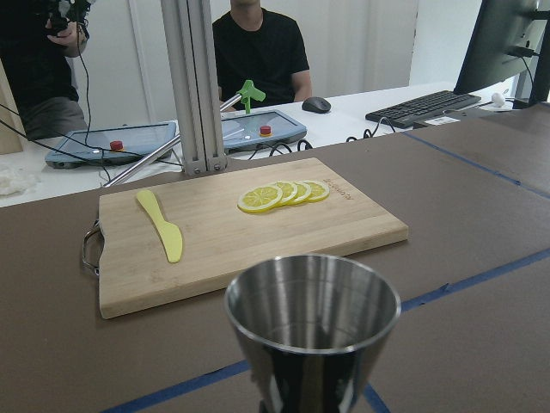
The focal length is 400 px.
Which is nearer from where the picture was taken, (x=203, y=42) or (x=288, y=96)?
(x=203, y=42)

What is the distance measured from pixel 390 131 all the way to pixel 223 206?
764 mm

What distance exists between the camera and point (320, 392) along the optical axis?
10.4cm

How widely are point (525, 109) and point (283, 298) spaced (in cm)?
98.6

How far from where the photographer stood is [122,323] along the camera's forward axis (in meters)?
0.36

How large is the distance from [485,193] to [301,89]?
4.265 feet

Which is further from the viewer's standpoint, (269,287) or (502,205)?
(502,205)

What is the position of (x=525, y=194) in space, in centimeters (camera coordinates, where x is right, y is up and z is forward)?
(34.4, 2.0, 54.9)

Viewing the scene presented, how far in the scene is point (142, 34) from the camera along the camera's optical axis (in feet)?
7.35

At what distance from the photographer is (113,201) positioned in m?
0.53

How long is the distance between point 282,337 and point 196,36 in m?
0.50

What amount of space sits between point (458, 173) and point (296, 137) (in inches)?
20.06

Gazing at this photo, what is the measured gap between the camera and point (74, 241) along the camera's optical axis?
47.8 centimetres

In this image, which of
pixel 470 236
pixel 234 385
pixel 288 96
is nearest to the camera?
pixel 234 385

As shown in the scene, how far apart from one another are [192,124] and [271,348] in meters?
0.53

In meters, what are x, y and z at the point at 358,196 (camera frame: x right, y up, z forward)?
(0.108, 0.016, 0.521)

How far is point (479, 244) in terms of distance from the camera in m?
0.45

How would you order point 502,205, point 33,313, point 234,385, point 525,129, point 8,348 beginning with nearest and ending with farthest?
point 234,385, point 8,348, point 33,313, point 502,205, point 525,129

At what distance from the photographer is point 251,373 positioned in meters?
0.31

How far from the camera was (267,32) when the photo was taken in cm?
166.5

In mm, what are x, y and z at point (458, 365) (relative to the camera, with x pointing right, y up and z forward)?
(141, -120, 307)

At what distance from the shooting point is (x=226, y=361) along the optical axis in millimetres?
317

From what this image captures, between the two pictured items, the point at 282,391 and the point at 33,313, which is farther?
the point at 33,313
